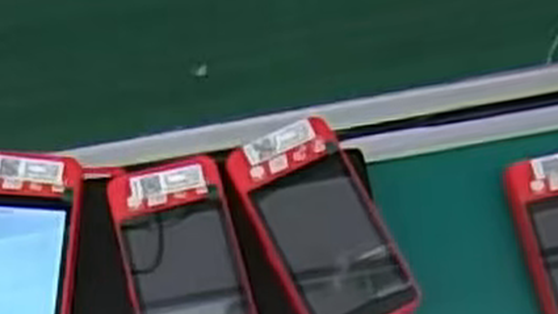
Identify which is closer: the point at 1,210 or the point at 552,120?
the point at 1,210

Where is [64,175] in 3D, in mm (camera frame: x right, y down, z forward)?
(-117, 10, 567)

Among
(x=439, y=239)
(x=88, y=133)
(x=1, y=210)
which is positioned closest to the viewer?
(x=1, y=210)

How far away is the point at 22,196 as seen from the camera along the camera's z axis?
565 mm

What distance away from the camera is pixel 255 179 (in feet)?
1.880

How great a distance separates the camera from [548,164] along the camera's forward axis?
24.62 inches

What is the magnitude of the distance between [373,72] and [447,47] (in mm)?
54

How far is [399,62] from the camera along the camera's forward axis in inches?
27.93

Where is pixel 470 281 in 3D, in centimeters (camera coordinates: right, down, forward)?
(11.1, 7.3, 61.7)

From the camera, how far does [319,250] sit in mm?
567

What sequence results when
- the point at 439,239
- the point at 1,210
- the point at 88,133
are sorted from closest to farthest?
the point at 1,210
the point at 439,239
the point at 88,133

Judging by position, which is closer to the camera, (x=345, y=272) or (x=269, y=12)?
(x=345, y=272)

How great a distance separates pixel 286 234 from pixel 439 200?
0.106 metres

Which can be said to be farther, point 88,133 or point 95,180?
point 88,133

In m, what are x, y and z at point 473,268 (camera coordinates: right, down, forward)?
(0.113, 0.065, 0.619)

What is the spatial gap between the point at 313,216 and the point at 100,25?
0.201 m

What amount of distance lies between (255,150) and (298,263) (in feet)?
0.217

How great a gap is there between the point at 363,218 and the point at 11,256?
19.1 cm

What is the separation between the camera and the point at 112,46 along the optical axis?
67.0 centimetres

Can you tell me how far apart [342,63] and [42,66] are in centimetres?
19.7

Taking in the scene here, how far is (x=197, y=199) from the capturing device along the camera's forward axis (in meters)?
0.569

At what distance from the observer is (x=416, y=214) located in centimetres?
61.9

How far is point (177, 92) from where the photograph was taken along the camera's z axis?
2.217 ft
